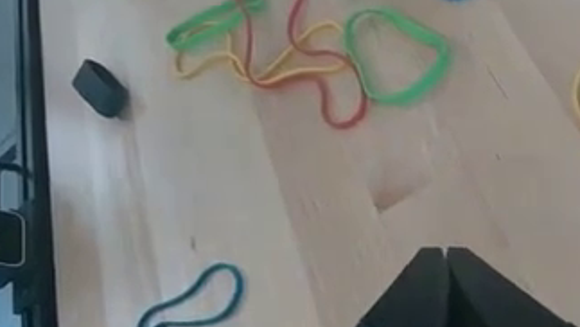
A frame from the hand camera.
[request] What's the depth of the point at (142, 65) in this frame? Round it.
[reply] 43 cm
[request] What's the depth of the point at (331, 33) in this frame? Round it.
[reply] 33 cm
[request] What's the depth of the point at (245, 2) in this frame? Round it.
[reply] 38 cm
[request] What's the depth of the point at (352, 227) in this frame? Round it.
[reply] 27 cm
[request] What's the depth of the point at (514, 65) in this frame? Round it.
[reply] 25 cm
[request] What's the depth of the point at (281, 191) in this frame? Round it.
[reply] 31 cm
